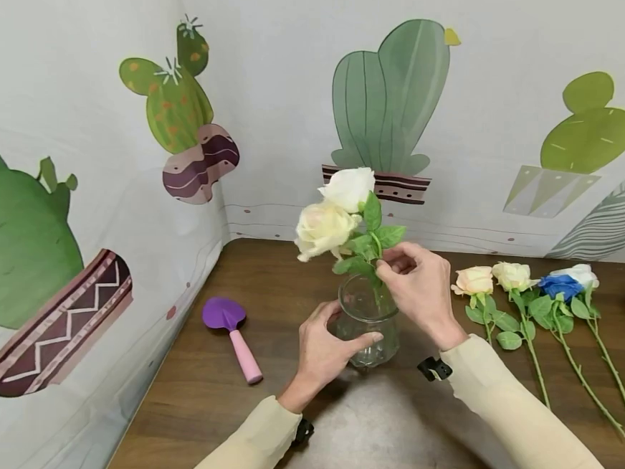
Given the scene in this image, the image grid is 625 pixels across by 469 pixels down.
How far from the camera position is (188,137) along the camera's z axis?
51.0cm

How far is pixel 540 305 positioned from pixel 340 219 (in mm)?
466

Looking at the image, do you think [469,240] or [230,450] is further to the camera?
[469,240]

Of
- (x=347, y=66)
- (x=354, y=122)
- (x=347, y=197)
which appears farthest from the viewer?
(x=354, y=122)

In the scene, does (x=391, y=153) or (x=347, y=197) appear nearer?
(x=347, y=197)

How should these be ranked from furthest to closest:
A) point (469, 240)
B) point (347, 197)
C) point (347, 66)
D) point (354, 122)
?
point (469, 240), point (354, 122), point (347, 66), point (347, 197)

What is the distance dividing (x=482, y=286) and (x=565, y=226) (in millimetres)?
207

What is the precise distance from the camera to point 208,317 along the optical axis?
63.8 centimetres

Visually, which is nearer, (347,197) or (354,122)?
(347,197)

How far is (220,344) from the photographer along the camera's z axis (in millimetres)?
626

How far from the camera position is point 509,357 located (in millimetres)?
539

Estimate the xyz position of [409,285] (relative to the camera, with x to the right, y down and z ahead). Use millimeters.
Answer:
(115, 67, 387)

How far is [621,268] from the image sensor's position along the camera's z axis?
643 mm

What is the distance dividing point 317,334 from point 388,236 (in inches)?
7.02

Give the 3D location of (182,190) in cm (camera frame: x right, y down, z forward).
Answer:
(-20.2, -7.6, 56.4)

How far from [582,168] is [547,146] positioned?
7.6cm

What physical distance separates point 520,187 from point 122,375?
27.64 inches

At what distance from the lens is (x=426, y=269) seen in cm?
38.3

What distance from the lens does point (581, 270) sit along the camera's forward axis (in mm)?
578

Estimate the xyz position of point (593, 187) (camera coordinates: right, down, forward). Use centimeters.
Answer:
(46.1, -8.7, 50.3)

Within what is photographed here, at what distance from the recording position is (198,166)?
55.5cm

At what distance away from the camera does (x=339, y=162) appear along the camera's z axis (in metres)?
0.564

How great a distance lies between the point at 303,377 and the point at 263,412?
6.4 cm
